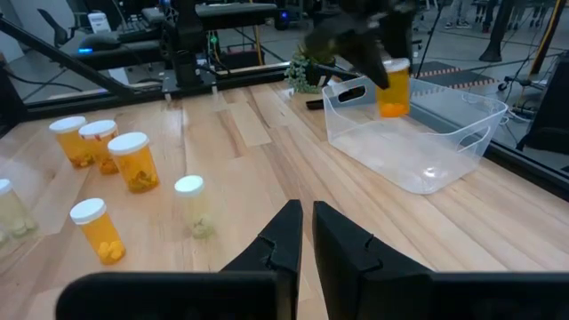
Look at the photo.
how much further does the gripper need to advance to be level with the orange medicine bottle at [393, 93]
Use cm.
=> 28.4 centimetres
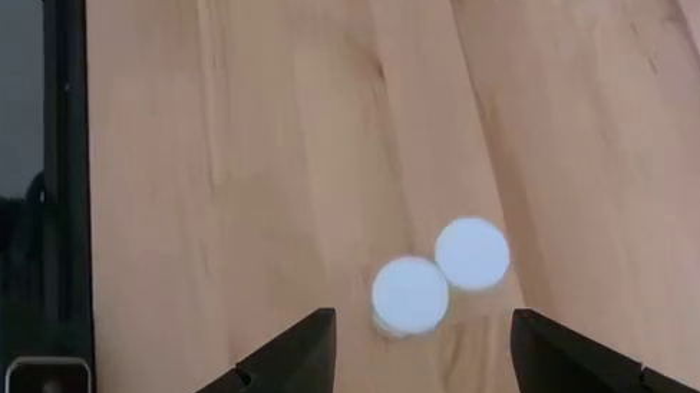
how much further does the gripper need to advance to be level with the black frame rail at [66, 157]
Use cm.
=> 13.5 centimetres
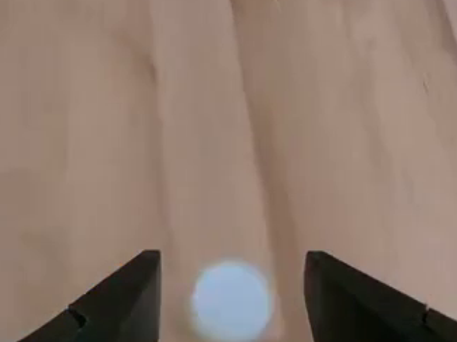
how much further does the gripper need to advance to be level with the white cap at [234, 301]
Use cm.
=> 3.1 centimetres
